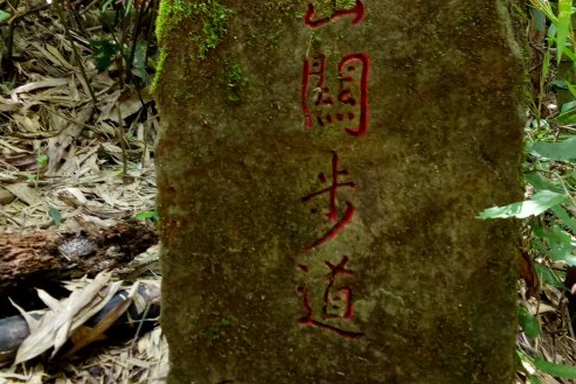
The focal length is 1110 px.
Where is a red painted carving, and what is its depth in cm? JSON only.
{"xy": [333, 202], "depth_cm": 103.1}
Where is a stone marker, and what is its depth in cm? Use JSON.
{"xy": [338, 231], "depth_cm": 103.7}
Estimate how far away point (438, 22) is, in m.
0.98
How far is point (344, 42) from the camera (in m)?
1.00
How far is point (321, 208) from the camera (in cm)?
103.5
